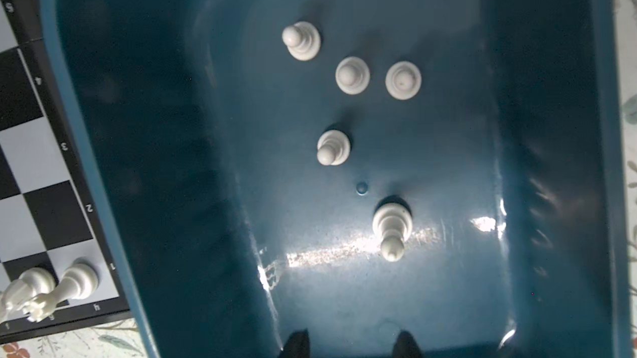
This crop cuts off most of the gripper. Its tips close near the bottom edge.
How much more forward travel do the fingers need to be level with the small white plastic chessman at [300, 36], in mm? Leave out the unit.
88
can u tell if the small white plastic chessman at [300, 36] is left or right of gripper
left
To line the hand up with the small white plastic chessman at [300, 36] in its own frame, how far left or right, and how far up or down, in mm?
left: 20 and up: 66
